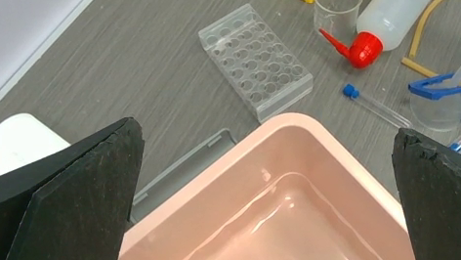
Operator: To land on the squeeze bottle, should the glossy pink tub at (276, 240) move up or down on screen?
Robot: up
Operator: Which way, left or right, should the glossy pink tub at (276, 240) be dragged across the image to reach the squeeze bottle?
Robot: right
